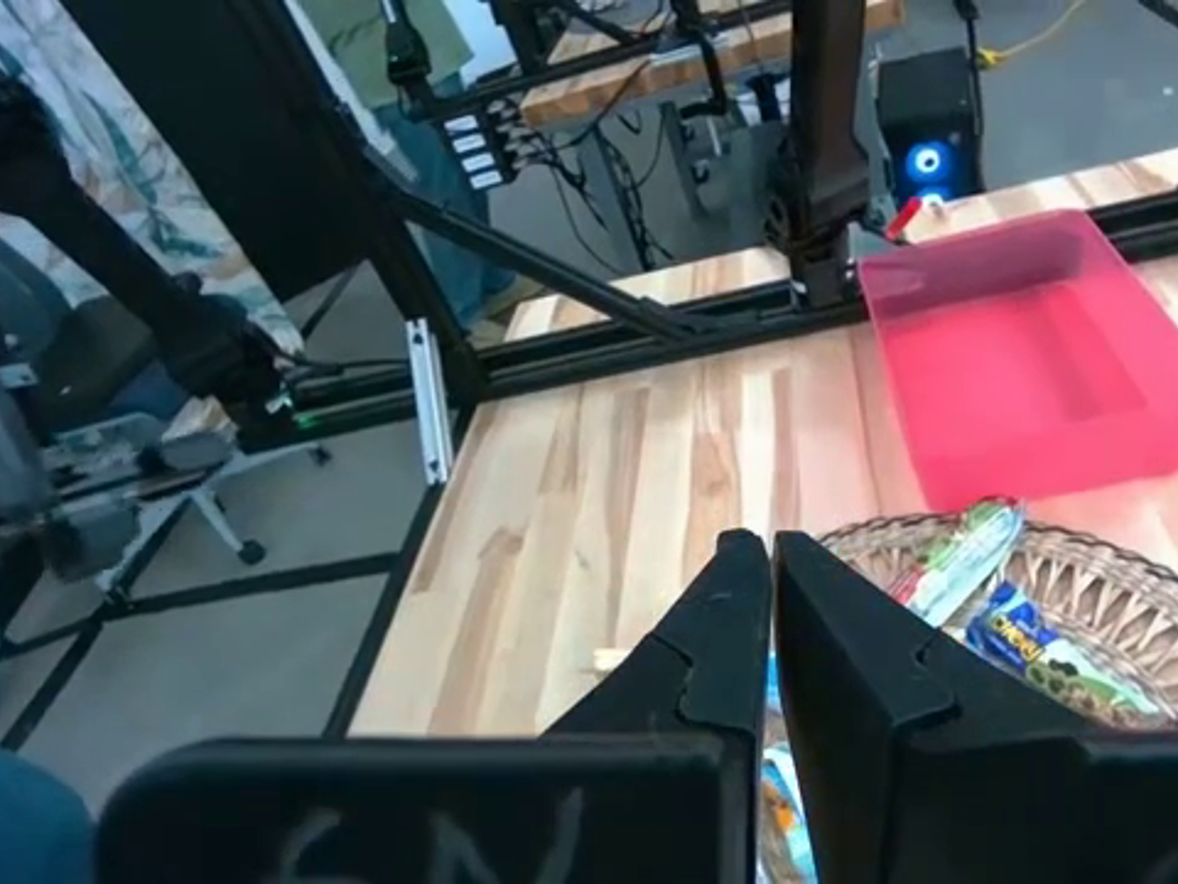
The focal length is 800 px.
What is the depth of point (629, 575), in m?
0.574
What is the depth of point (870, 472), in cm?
58.3
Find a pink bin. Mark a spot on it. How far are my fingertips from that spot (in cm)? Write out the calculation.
Where the fingertips would meet: at (783, 572), depth ≈ 10.9 cm
Pink bin: at (1051, 379), depth ≈ 60.3 cm
Forward = object depth - fingertip depth = 60.3 - 10.9 = 49.4 cm
Right of the fingertips ≈ 25.2 cm
Down from the fingertips ≈ -6.2 cm
Straight-line distance = √(forward² + right² + down²) = √(49.4² + 25.2² + (-6.2)²) = 55.8 cm
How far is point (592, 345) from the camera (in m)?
0.800
